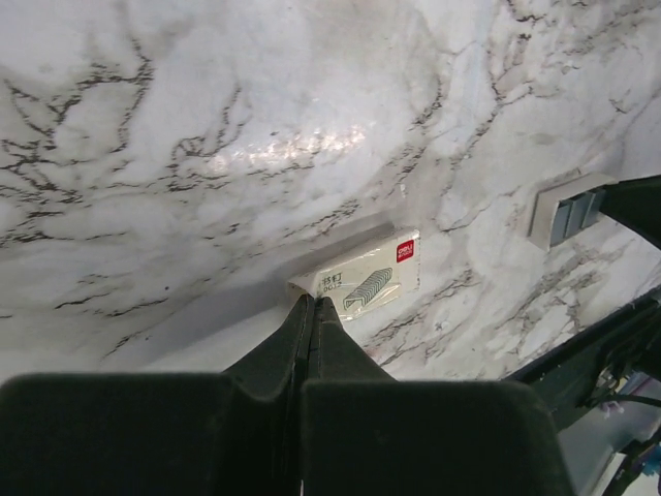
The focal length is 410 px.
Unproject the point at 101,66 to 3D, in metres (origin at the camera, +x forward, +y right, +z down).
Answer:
(0.095, -0.055, -0.044)

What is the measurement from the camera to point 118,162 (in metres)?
0.106

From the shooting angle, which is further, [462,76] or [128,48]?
[462,76]

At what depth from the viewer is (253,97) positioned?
11.7cm

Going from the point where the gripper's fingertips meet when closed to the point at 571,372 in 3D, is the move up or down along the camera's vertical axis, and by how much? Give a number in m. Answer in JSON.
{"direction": "down", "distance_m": 0.095}

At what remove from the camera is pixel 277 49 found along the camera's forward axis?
0.114 m

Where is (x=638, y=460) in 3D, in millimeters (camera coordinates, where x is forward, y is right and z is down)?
(698, 532, 361)

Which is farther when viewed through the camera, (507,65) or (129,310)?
(507,65)

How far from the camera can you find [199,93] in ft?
0.357

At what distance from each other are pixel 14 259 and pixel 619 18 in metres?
0.259

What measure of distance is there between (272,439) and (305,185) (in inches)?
3.89

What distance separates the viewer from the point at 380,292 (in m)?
0.164

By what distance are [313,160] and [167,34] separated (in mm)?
56

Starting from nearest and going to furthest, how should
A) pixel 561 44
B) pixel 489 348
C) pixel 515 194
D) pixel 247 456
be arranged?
1. pixel 247 456
2. pixel 561 44
3. pixel 515 194
4. pixel 489 348

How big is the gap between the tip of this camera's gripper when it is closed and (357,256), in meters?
0.023

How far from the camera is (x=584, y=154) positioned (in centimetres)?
22.5

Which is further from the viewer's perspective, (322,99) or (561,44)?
(561,44)

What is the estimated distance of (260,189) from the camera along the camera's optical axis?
131mm

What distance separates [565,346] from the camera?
36.4cm

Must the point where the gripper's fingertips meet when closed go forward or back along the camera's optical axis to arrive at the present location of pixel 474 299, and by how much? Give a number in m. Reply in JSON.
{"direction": "forward", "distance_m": 0.081}

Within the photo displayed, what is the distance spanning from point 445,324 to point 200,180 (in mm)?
160

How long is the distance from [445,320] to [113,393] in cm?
20.9

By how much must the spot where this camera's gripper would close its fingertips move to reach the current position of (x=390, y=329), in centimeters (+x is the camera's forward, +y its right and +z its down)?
(5.1, 3.5, 1.9)

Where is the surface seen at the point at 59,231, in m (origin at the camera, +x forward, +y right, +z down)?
(0.105, -0.072, -0.006)

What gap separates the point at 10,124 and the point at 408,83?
4.59 inches

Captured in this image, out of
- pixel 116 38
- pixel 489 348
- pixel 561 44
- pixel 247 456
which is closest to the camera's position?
pixel 247 456

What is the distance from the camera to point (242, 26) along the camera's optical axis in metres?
0.107
